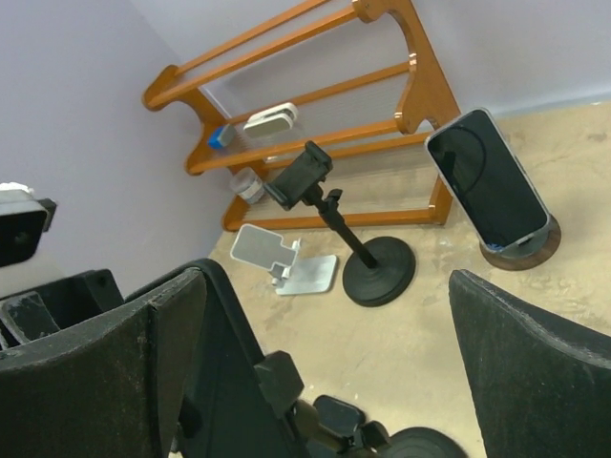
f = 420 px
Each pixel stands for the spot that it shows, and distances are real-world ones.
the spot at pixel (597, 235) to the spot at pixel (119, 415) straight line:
0.506 m
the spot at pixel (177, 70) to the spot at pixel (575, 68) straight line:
0.674 m
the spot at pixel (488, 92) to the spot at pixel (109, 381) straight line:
0.685 m
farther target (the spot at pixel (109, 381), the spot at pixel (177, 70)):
the spot at pixel (177, 70)
